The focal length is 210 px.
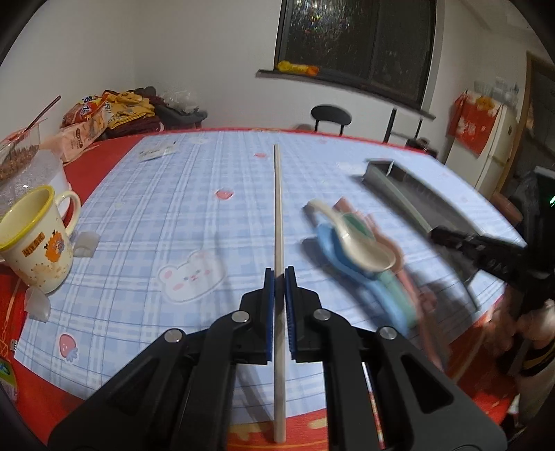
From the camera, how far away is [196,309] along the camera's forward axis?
15.9 centimetres

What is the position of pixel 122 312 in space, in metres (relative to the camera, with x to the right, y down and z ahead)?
(-0.136, 0.079, 0.139)

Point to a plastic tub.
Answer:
[24, 173]

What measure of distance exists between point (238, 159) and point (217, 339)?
1.226 ft

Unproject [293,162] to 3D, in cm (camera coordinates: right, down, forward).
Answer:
(3.1, -12.0, 41.4)

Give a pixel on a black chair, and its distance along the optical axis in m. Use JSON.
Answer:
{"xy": [331, 116], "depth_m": 1.131}

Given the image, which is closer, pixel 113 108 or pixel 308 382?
pixel 308 382

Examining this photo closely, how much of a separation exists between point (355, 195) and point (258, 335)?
0.314 m

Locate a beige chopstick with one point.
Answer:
(277, 208)

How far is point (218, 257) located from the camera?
0.676ft

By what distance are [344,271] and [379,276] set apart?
3.5cm

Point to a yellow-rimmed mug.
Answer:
[33, 239]

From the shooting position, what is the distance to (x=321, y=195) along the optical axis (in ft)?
1.064

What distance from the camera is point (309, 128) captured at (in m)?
1.348

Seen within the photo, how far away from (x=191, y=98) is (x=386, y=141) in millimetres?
1468

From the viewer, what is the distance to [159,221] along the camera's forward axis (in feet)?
0.773

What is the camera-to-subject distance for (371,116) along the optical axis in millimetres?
1355

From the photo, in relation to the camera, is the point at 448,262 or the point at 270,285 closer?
the point at 270,285

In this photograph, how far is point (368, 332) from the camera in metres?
0.072

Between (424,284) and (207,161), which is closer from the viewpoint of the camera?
(424,284)

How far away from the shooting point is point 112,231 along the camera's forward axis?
8.20 inches
